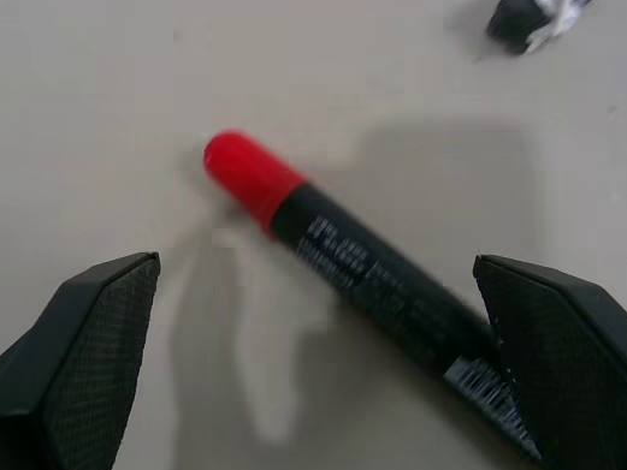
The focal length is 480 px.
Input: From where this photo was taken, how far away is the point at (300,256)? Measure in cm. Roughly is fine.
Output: 11 cm
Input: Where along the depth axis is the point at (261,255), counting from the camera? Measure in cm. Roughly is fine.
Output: 13 cm
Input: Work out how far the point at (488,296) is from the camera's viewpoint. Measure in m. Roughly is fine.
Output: 0.10 m
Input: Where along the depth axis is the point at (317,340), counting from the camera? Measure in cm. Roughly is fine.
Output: 12 cm
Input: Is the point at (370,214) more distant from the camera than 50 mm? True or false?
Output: true
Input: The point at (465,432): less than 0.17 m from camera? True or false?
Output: true
